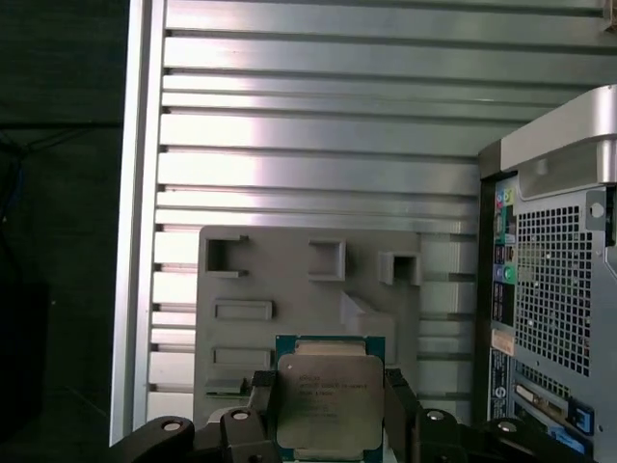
Between the cpu located at (327, 397) and the grey fixture located at (290, 280), the one closer to the camera is the cpu.
Looking through the camera, the spot at pixel (464, 228) is about 38.5 centimeters away.
The segment joining the cpu located at (327, 397) and the grey fixture located at (290, 280) has a length of 22.7 centimeters.
Measured from the camera, the spot at pixel (88, 424) is 120.5 centimeters away.
The estimated distance from the spot at pixel (179, 273) to the spot at pixel (464, 228) is 29.0 centimeters.
The camera is separated from the spot at pixel (194, 283) by 38.2 centimeters.
